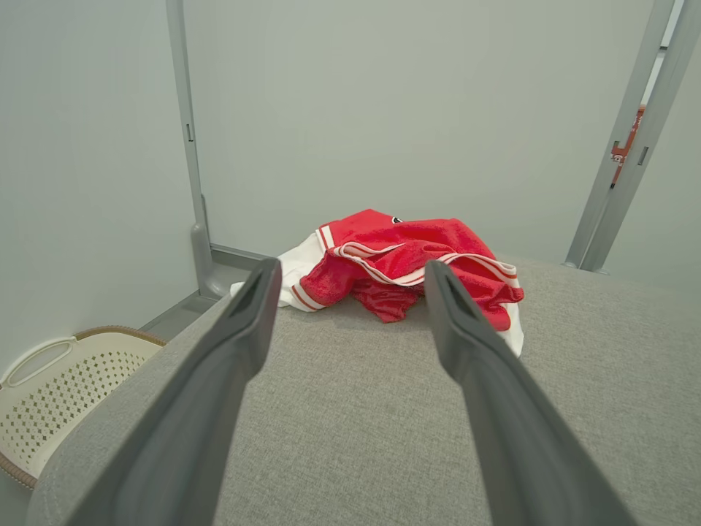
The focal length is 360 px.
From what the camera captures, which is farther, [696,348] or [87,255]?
[87,255]

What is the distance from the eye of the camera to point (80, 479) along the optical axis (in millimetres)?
222

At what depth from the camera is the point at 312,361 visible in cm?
30.3

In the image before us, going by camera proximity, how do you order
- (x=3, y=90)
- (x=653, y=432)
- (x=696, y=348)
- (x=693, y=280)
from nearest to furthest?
(x=653, y=432), (x=696, y=348), (x=3, y=90), (x=693, y=280)

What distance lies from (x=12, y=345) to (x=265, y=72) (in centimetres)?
71.9

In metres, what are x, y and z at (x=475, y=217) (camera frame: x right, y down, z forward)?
(0.282, -0.105, 0.813)

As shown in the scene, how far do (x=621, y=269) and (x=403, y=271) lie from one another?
2.223ft

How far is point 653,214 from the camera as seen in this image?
695mm

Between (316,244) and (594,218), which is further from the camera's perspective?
(594,218)

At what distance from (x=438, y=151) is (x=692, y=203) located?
48.9cm

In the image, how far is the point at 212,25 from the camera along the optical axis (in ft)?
2.63

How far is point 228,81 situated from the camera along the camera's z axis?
2.788 feet

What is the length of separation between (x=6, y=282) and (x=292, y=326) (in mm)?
452

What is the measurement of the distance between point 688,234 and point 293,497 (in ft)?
2.83

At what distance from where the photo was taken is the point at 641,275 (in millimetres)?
750

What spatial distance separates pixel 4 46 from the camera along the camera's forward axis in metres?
0.40

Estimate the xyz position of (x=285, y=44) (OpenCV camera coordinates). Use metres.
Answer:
(-0.145, -0.490, 0.773)

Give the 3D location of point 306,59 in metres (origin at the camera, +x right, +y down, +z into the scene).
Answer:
(-0.099, -0.455, 0.774)

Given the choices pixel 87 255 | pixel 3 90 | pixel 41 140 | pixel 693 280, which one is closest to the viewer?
pixel 3 90

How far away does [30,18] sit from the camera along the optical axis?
16.18 inches

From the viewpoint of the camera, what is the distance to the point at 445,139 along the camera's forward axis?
2.491 feet

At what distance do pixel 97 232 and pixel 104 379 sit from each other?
27.2cm

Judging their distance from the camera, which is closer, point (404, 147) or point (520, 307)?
point (520, 307)
